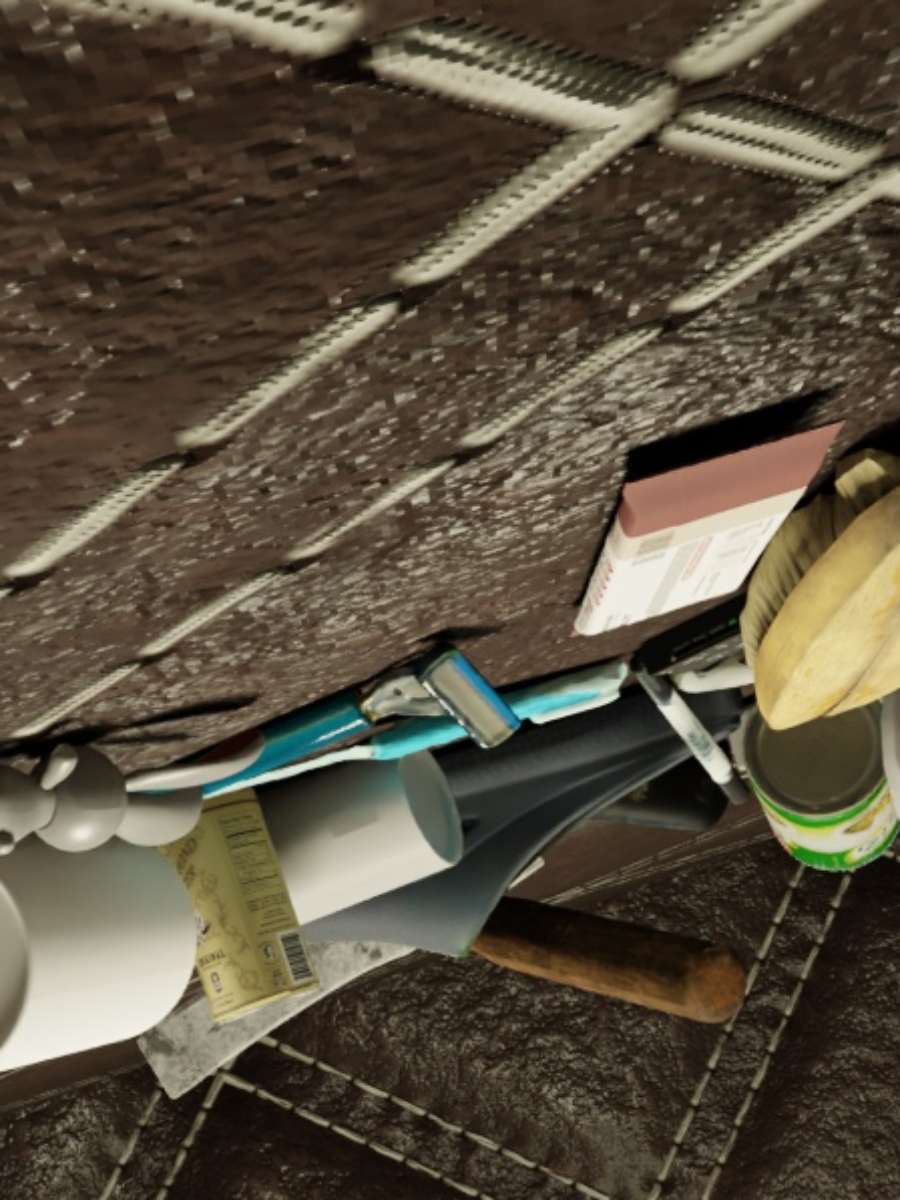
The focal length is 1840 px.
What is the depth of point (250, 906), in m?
0.63
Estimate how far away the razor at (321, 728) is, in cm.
58.0
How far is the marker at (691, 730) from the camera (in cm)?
76.1
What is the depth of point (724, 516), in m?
0.50
